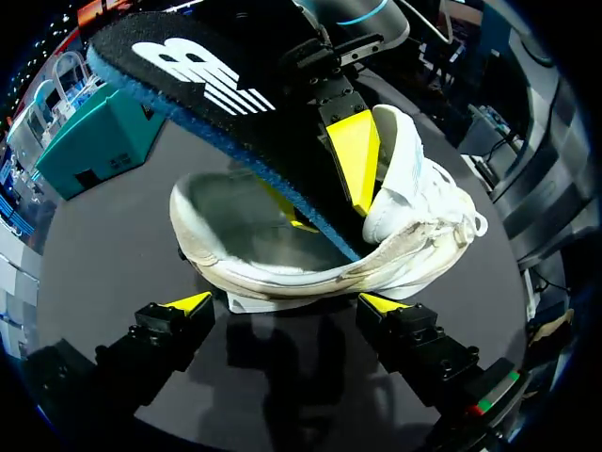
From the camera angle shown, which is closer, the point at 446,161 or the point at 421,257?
the point at 421,257

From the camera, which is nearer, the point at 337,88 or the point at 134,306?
the point at 337,88

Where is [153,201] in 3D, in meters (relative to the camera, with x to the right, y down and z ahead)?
(-0.192, -0.032, 0.220)

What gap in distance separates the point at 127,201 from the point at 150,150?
0.386 feet

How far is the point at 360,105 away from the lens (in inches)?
3.23

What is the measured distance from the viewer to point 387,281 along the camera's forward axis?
12.2 centimetres

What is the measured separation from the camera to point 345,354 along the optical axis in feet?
0.474

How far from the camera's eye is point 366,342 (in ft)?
0.489

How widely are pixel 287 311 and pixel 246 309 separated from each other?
1.40 inches

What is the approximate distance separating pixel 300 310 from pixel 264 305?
3.3cm

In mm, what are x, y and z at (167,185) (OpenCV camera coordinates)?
(-176, -55, 233)

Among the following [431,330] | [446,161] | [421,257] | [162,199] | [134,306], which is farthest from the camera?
[446,161]

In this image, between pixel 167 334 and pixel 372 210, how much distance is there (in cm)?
9.0

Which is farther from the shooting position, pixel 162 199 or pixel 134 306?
pixel 162 199

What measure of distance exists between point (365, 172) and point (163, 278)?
8.25 inches

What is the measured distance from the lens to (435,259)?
0.435 ft

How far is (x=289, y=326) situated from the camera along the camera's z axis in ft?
0.518

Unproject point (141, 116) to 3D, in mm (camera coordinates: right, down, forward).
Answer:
(-269, -192, 231)

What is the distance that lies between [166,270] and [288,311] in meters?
0.135

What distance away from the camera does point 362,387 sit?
12.7cm

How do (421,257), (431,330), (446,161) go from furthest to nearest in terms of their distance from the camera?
(446,161)
(421,257)
(431,330)

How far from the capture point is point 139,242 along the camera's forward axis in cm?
19.1

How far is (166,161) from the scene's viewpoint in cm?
25.8
